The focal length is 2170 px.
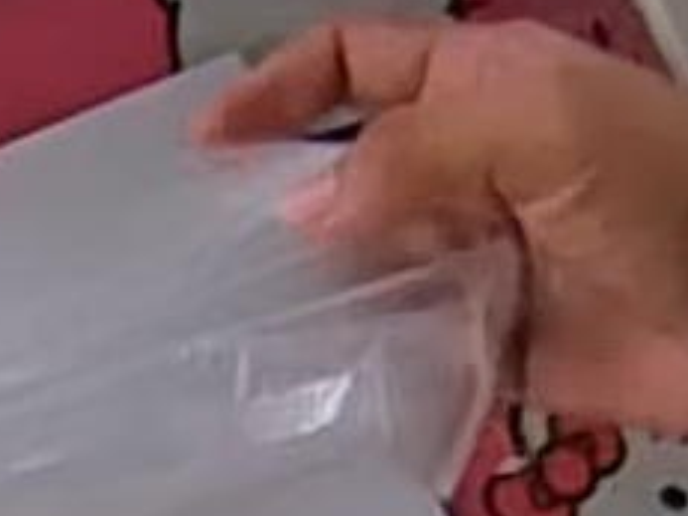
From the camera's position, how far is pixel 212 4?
592mm

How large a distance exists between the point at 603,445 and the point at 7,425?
0.214 meters

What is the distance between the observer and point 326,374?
41.5cm

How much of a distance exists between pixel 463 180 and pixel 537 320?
56mm

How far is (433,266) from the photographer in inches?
17.15

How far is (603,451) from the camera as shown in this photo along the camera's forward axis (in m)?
0.586

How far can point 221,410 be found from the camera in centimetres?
41.6

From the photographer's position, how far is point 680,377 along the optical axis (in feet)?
1.468

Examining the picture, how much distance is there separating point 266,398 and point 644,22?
225 millimetres

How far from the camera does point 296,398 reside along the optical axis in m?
0.415

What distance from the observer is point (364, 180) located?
430 millimetres

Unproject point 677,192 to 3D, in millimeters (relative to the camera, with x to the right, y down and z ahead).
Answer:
(64, -12, 428)

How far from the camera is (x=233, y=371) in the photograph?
418mm

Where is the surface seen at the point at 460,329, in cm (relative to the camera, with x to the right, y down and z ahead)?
(2.3, 1.4, 43.4)

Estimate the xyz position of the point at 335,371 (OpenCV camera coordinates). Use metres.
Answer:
(-0.002, 0.022, 0.416)
